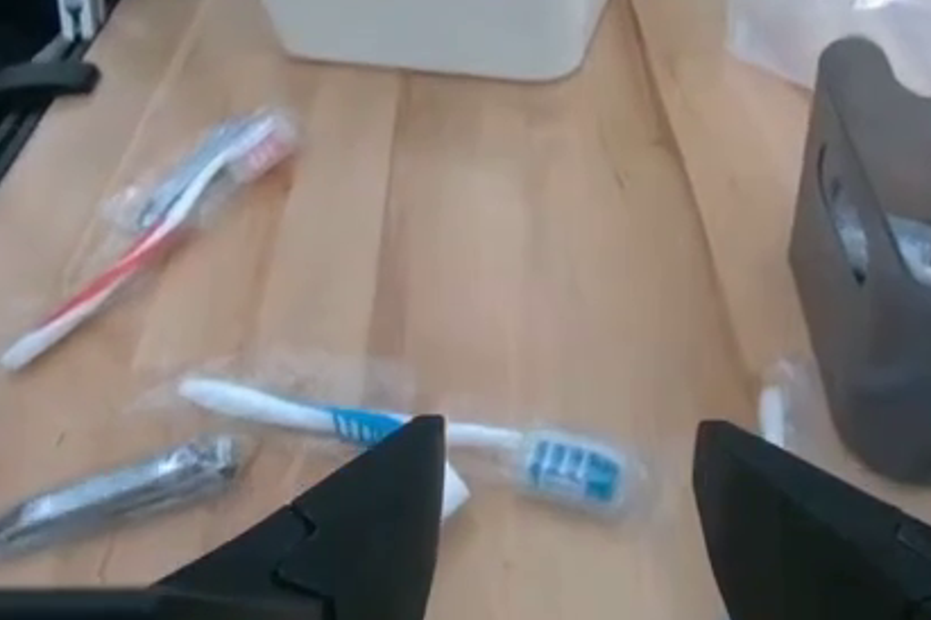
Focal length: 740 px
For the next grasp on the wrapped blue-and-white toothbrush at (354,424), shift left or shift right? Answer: Left.
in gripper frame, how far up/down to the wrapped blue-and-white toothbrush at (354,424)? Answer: Down by 63 millimeters.
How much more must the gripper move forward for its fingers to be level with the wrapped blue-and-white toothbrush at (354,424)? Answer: 123 millimeters.
